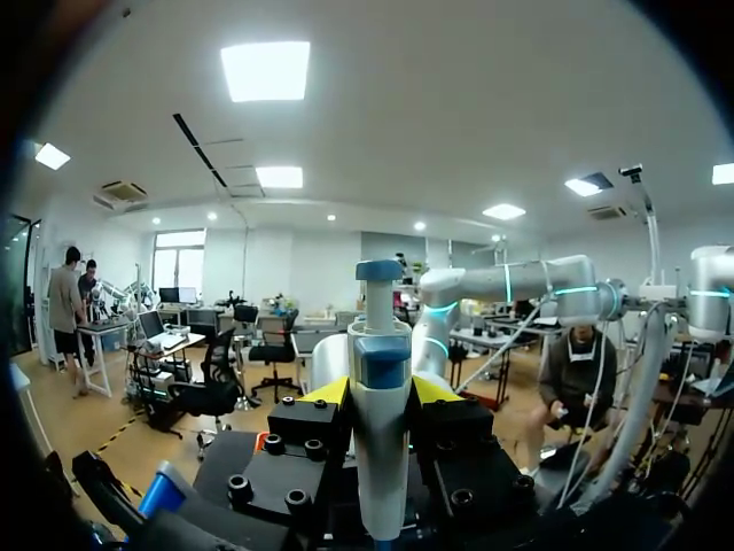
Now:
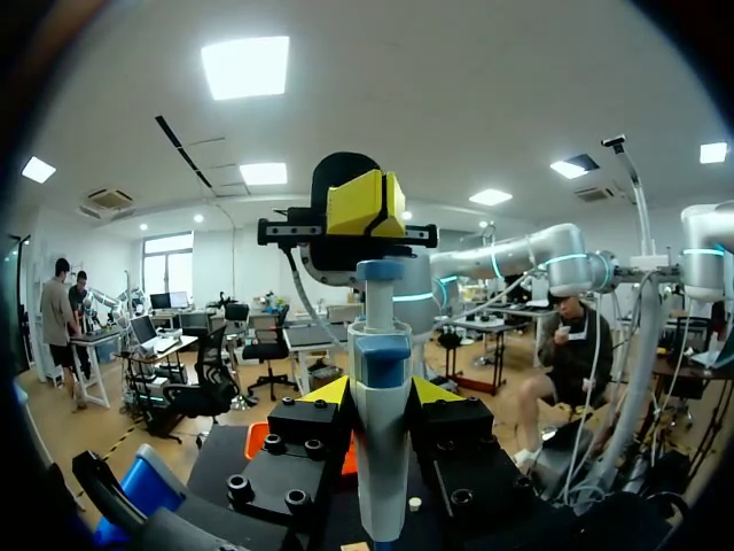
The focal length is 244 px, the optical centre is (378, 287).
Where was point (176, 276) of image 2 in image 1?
[185, 271]
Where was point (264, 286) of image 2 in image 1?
[274, 288]
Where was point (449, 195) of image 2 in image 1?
[462, 208]
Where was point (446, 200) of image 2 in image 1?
[459, 213]
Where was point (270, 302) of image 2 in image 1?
[279, 304]
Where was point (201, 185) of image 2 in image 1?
[216, 184]
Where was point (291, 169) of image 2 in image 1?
[307, 174]
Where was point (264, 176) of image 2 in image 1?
[280, 179]
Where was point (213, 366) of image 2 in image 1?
[220, 367]
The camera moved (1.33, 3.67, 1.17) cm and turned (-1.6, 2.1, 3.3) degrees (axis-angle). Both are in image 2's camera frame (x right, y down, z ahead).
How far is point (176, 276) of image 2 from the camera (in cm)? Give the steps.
In image 1: (185, 271)
Lens distortion: too large to triangulate
Depth ≈ 404.9 cm
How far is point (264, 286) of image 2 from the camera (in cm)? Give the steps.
In image 1: (274, 288)
Lens distortion: too large to triangulate
Depth ≈ 468.1 cm
